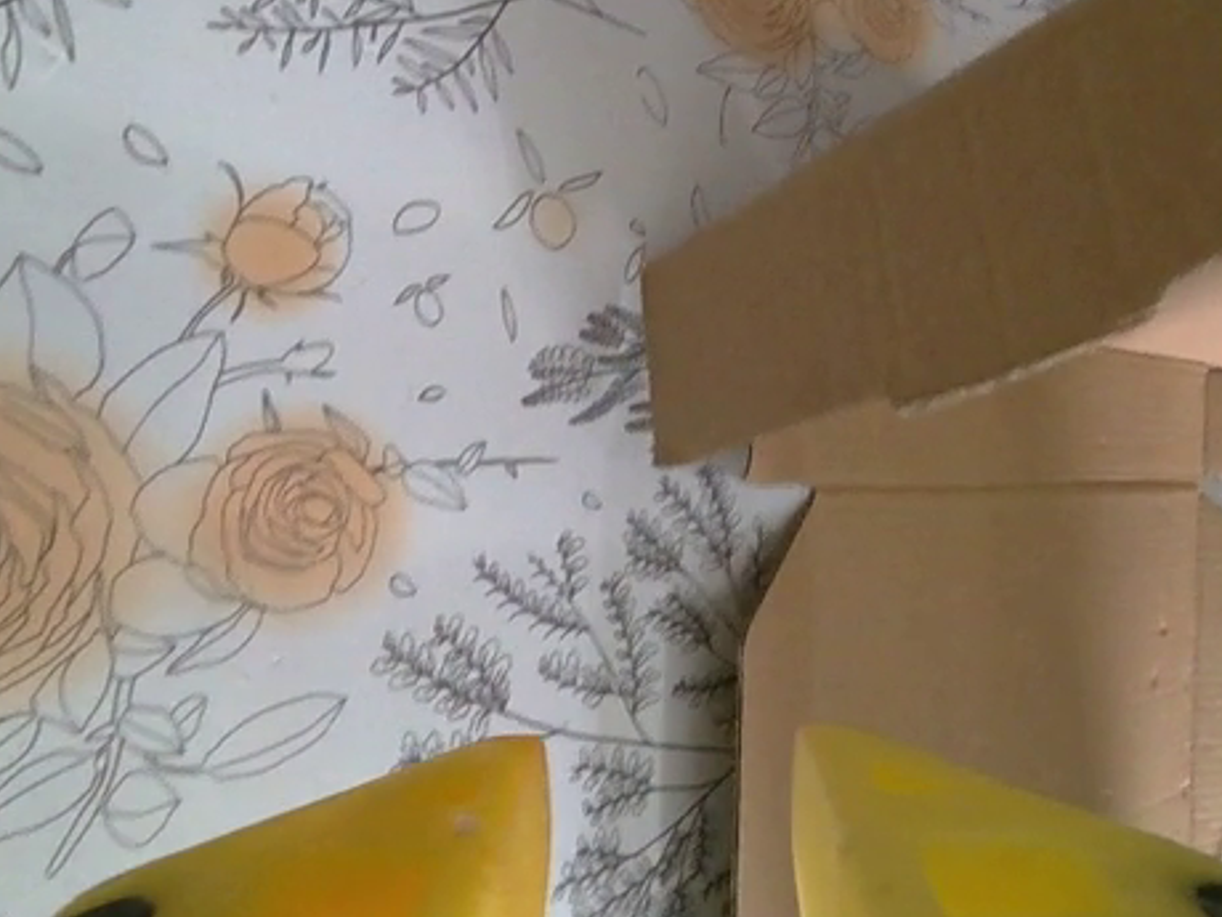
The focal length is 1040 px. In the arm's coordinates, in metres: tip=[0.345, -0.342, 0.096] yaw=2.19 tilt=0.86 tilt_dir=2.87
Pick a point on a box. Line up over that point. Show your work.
Box: at (1186, 227)
Where the gripper would land: (321, 662)
Error right in the image ≈ 0.057 m
Error up in the image ≈ 0.054 m
Image right, in the arm's axes = (cos(yaw), sin(yaw)) = (cos(2.19), sin(2.19)) = (-0.580, 0.814)
Image up, in the arm's axes = (-sin(yaw), cos(yaw)) = (-0.814, -0.580)
Move = error right × image right + error up × image up = 0.057 × (-0.580, 0.814) + 0.054 × (-0.814, -0.580) = (-0.077, 0.015) m
New position = tip + move = (0.345, -0.342) + (-0.077, 0.015) = (0.268, -0.327) m
Length of the move = √((-0.077)² + 0.015²) = 0.078 m
Lined up to begin with (within 0.02 m)? 0.078 ≥ 0.02, so no
